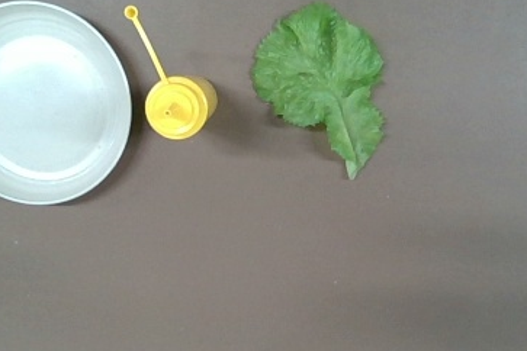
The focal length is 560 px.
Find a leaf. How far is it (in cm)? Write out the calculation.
Pixel: (317, 63)
Edges: (272, 30), (382, 125)
Span in the image = √((382 - 272)² + (125 - 30)²) = 145 px
True span ≈ 14.1 cm
Distance = focal length · true span / span in the image = 560 · 14.1 / 145 = 54.5 cm
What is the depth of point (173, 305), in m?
0.607
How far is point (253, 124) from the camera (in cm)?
56.5
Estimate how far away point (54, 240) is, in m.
0.599
